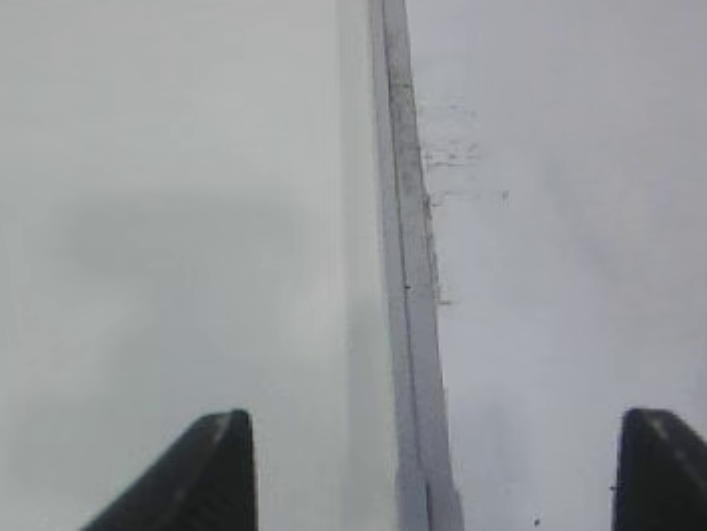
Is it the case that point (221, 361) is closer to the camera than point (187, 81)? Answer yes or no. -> Yes
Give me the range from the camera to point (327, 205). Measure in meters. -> 0.401 m
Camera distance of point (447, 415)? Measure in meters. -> 0.334 m
